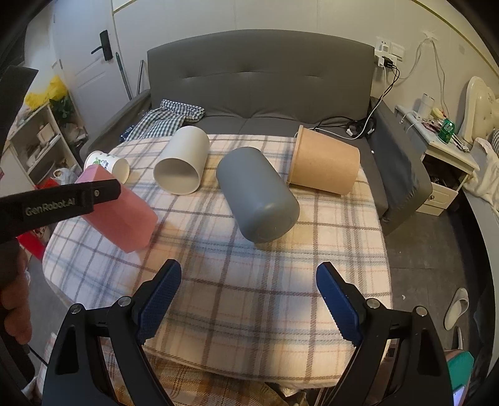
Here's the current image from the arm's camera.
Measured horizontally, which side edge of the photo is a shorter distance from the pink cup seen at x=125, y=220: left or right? Left.
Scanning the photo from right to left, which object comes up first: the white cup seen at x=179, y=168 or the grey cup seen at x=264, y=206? The grey cup.
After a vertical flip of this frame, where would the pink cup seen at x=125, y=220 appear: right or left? Left.
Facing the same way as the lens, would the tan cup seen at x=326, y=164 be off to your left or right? Right.
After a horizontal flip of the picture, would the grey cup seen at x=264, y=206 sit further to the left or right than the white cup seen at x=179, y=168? Left.
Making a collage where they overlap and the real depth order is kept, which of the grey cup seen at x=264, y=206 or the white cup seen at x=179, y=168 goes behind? The white cup.
